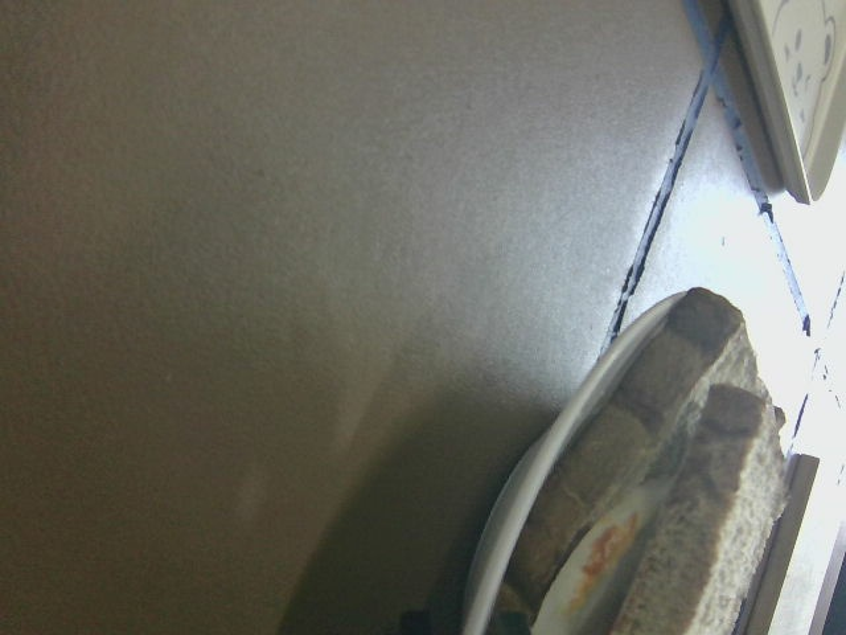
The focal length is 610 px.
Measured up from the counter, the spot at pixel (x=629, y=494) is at 42 millimeters.
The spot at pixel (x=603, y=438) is 31 millimeters above the counter.
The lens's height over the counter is 99 millimeters.
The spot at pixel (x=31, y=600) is 0 millimeters above the counter.
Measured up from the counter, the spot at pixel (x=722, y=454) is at 57 millimeters.
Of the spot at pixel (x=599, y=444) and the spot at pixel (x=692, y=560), the spot at pixel (x=692, y=560) is higher.
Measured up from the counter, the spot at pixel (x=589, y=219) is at 0 millimeters.
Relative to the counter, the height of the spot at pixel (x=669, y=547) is 54 millimeters.
